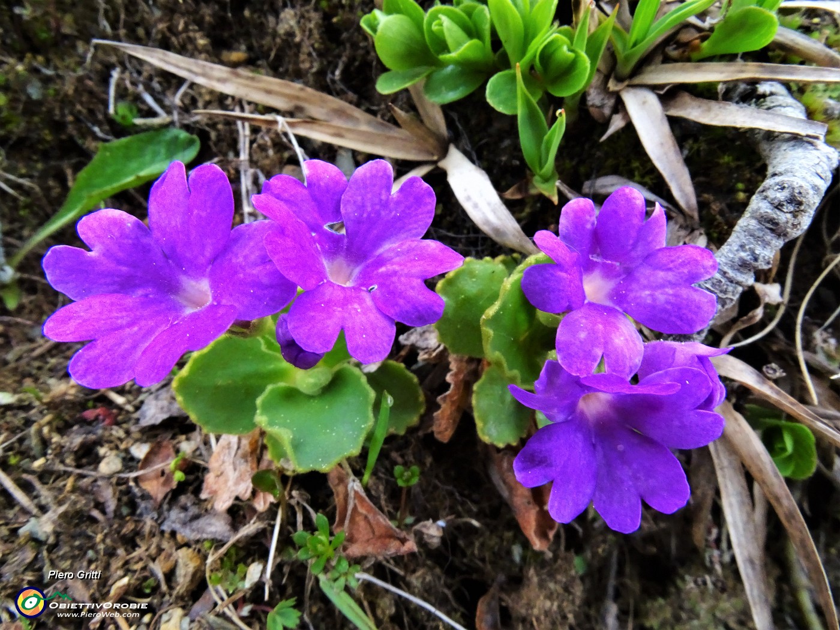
Give your best guess for how wide the green rounded leaf @ (116, 174) is. Measure in metres. Digits only. Answer: 0.008
Tell me how wide the dried brown grass blade @ (290, 100) is. Measure in metres. Digits only. Answer: 0.007
Measure the fleshy green leaf rosette @ (293, 399) for me, longest side. Measure in metres. Digits only. Answer: 0.031
Work out how long the dried brown grass blade @ (290, 100) is. Measure in metres. Digits only. Answer: 0.053
